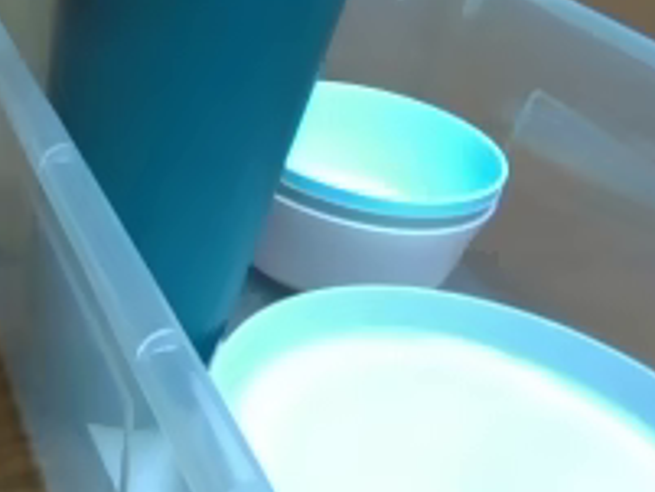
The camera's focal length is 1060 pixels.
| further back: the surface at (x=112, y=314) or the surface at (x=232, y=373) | surface at (x=232, y=373) |
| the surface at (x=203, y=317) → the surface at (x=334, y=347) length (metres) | 0.07 |
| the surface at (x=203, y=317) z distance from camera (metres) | 0.35 |
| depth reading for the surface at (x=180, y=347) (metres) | 0.20 |
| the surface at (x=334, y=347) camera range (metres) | 0.40 |
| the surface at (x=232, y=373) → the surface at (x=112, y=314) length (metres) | 0.15 |
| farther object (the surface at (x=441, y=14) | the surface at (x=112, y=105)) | surface at (x=441, y=14) |
